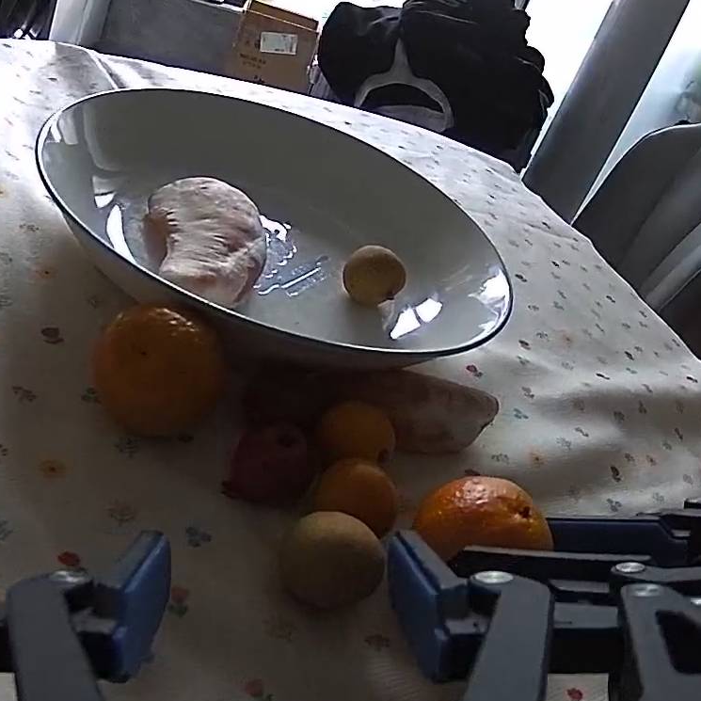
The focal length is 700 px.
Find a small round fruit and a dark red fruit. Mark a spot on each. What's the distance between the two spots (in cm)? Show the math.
Small round fruit: at (373, 275), depth ≈ 29.1 cm
Dark red fruit: at (274, 463), depth ≈ 20.0 cm
Difference across the image ≈ 7.9 cm
Depth difference = 29.1 - 20.0 = 9.1 cm
Distance = sqrt(difference across the image^2 + depth difference^2) = sqrt(7.9^2 + 9.1^2) = 12.1 cm
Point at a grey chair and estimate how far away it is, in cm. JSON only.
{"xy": [688, 214], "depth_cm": 105.5}
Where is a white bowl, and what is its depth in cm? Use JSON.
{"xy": [199, 138], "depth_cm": 33.6}
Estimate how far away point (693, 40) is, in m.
1.100
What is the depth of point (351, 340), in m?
0.278
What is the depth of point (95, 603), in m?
0.096
